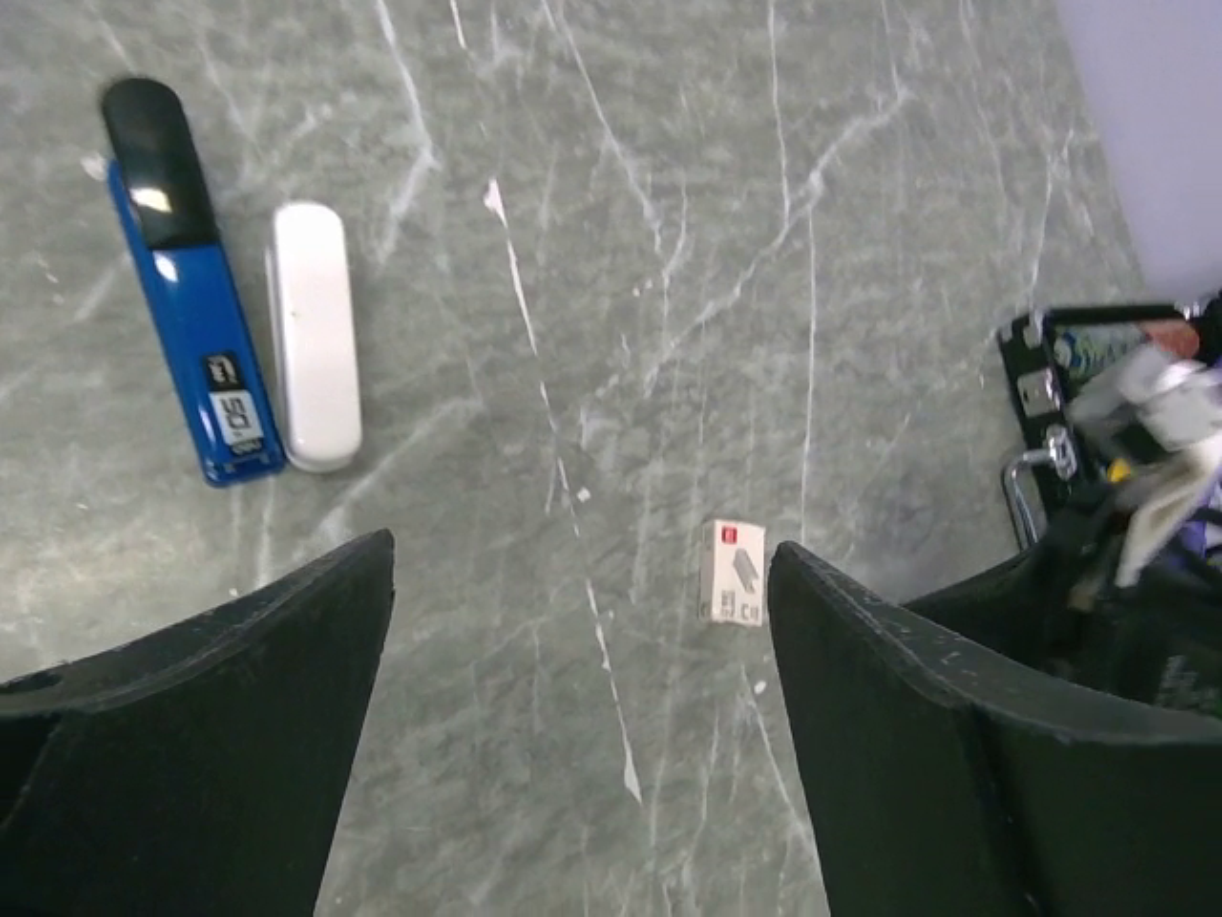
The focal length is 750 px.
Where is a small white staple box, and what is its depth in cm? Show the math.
Position in the image: (732, 545)
Edges: (730, 621), (734, 522)
Span in the image = √((734 − 730)² + (621 − 522)²) = 99 px
Real span ≈ 5.1 cm
Distance = focal length × real span ÷ span in the image = 750 × 5.1 ÷ 99 = 38.6 cm
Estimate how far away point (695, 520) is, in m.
0.41
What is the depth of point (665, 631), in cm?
38.5
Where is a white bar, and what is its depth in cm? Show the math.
Position in the image: (308, 256)
Edges: (302, 204), (325, 470)
Span in the image = √((325 − 302)² + (470 − 204)²) = 267 px
Real span ≈ 10.6 cm
Distance = focal length × real span ÷ span in the image = 750 × 10.6 ÷ 267 = 29.8 cm
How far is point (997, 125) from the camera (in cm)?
60.9
